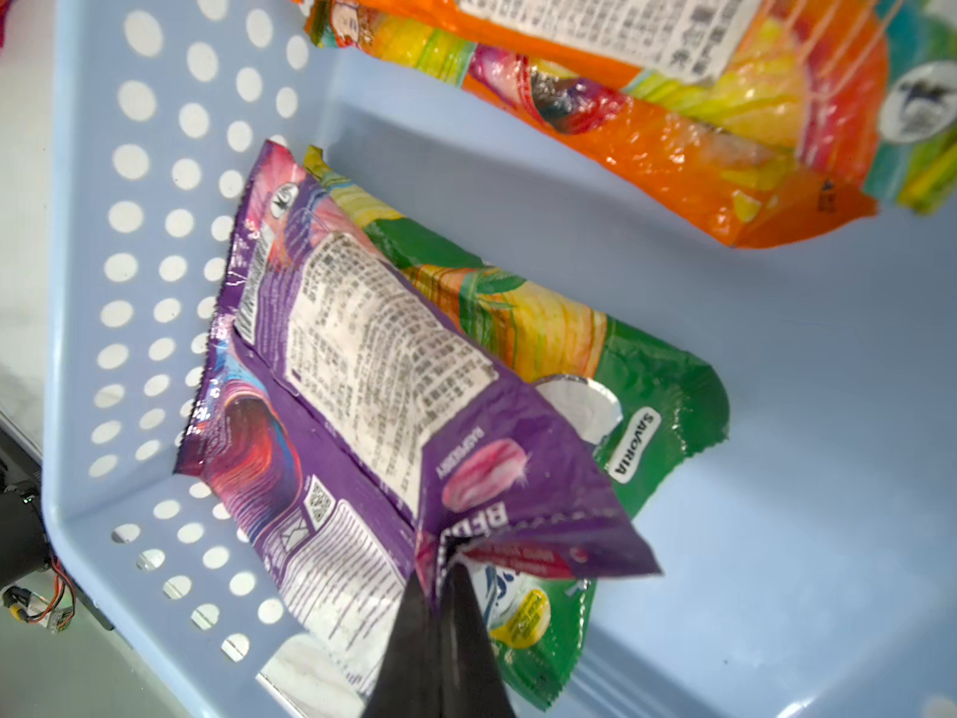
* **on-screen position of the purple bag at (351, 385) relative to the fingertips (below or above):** above
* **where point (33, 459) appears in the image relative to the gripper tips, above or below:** above
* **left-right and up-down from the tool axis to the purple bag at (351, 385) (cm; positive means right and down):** [-2.4, -3.3]
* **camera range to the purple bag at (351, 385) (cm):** 10.9
